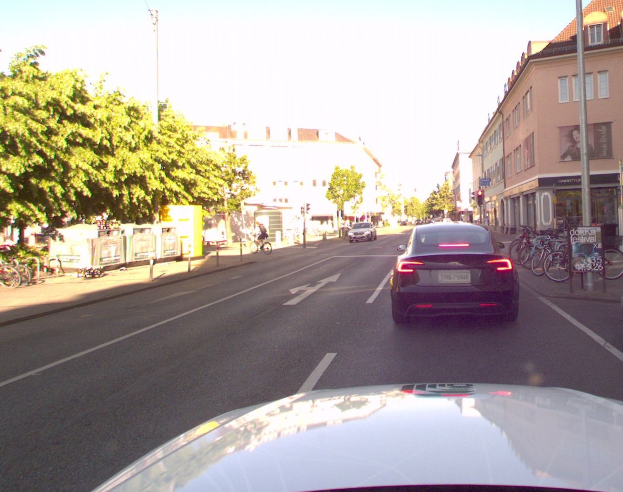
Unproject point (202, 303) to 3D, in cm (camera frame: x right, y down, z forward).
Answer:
(-201, 111, 995)

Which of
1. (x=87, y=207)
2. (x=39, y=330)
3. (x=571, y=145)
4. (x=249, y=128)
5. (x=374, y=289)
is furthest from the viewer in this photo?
(x=249, y=128)

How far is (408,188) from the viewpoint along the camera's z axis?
62.8 m

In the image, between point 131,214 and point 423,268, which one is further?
point 131,214

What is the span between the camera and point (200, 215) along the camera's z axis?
22.3 meters

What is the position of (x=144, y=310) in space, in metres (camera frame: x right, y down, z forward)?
(-3.01, 1.20, 9.87)

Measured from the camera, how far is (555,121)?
23495 mm

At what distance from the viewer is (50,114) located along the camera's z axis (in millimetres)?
16300

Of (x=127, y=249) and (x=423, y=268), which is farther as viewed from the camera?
(x=127, y=249)

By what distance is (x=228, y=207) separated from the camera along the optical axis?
121 ft

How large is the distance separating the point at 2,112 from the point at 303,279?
964 centimetres

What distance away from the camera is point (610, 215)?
2228 cm

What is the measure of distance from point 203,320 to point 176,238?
13.3 metres

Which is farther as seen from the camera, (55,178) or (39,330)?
(55,178)

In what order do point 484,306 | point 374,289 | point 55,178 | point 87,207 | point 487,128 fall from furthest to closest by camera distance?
point 487,128 > point 87,207 > point 55,178 > point 374,289 > point 484,306

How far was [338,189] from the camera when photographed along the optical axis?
1758 inches

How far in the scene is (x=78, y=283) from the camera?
49.7ft

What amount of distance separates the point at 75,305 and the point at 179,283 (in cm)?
358

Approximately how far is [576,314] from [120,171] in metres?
16.9

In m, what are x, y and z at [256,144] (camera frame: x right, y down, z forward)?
(-8.74, -17.87, 82.95)

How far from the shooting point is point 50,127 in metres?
16.2

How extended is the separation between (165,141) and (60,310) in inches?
430

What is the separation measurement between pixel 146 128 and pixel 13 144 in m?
5.23
